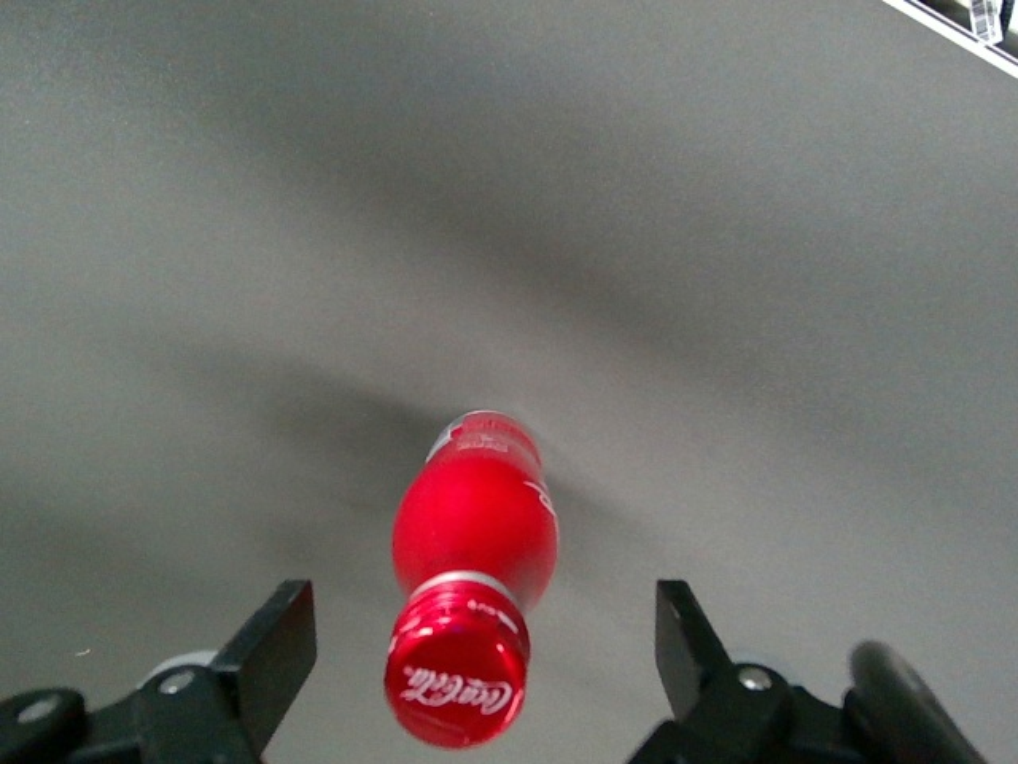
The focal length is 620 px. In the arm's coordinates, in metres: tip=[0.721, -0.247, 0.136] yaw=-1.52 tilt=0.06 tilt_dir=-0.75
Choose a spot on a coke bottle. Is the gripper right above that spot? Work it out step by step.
Coke bottle: pixel (471, 556)
Going straight down, the gripper lands at: (477, 593)
Error right in the picture ≈ -0.001 m
Error up in the picture ≈ 0.012 m
Picture right, in the arm's axes = (cos(yaw), sin(yaw)) = (cos(-1.52), sin(-1.52)) = (0.051, -0.999)
Picture up, in the arm's axes = (-sin(yaw), cos(yaw)) = (0.999, 0.051)
Move = error right × picture right + error up × picture up = -0.001 × (0.051, -0.999) + 0.012 × (0.999, 0.051) = (0.012, 0.002) m
Target = tip + move = (0.721, -0.247) + (0.012, 0.002) = (0.733, -0.245) m
Distance to move = √(0.012² + 0.002²) = 0.012 m
Lined up (within 0.02 m)? 0.012 < 0.02, so yes
